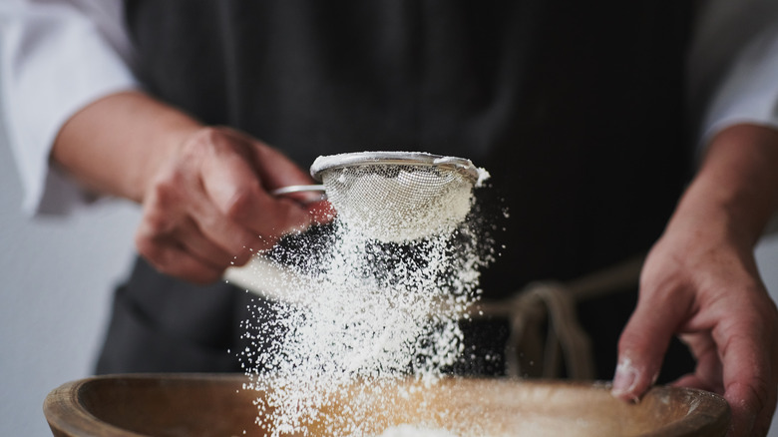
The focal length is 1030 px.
How far does the sieve rim at (394,159) extend at its longest, in millimetres?
Answer:
75 mm end to end.
Let me know the depth of the sieve handle. (in millimetres)
Answer:
I'd say 517 mm.
